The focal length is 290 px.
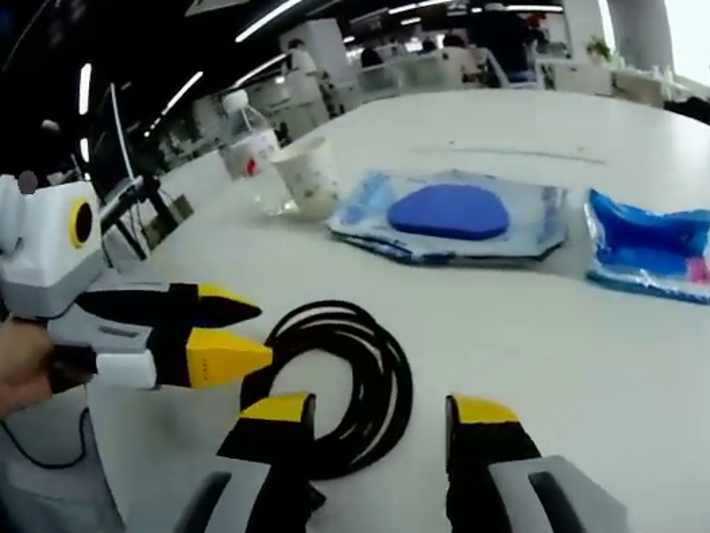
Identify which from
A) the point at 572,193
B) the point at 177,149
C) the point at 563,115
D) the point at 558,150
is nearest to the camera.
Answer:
the point at 572,193

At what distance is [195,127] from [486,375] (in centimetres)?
598.2

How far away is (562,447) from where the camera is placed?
0.281 ft

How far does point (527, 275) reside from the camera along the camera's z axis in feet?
0.55

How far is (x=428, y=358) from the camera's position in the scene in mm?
152

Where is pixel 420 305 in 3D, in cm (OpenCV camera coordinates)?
(4.3, 2.6, 18.3)

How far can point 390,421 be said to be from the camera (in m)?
0.13

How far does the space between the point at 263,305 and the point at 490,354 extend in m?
0.18

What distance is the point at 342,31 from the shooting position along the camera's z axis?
412.1 centimetres

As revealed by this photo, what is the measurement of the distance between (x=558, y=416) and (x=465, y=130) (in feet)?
1.51

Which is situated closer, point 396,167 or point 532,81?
point 396,167

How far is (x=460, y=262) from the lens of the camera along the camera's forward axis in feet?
0.65

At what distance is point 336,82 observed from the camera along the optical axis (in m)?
2.98

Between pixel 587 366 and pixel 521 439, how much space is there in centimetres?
8.1

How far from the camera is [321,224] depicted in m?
0.31

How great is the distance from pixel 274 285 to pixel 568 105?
0.70 m

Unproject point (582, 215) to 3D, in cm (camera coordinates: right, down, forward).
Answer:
(19.9, -4.7, 19.0)

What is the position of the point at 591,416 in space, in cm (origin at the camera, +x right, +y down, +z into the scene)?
(11.4, 7.4, 8.8)

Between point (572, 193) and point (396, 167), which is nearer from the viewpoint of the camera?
point (572, 193)

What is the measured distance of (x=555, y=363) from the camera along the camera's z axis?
0.389 feet

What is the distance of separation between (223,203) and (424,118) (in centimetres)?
46.5

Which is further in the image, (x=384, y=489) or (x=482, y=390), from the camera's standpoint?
(x=482, y=390)

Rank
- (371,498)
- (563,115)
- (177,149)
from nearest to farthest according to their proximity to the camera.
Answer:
(371,498)
(563,115)
(177,149)
